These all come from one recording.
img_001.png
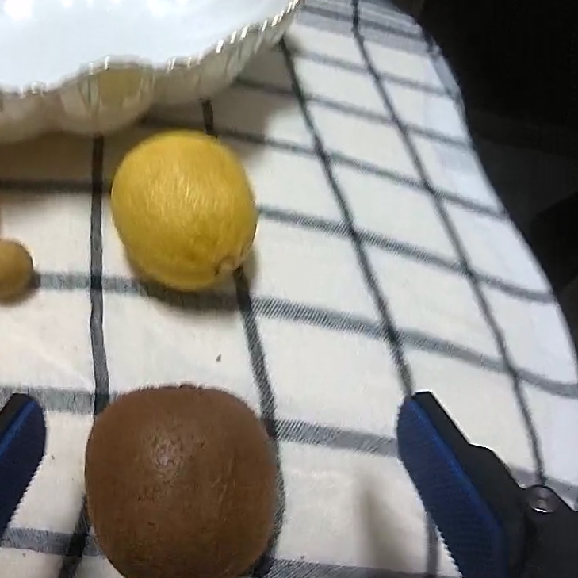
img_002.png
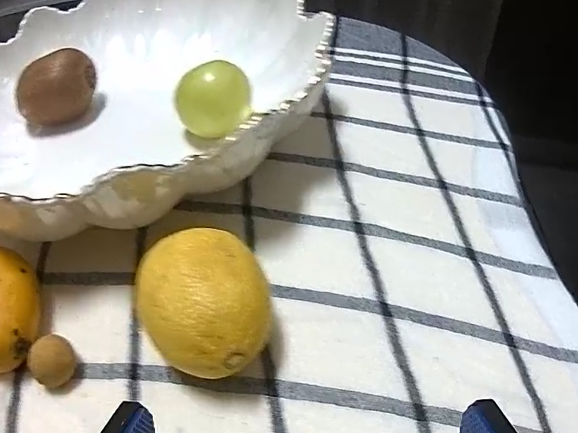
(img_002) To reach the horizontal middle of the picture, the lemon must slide right.
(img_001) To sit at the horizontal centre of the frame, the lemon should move right.
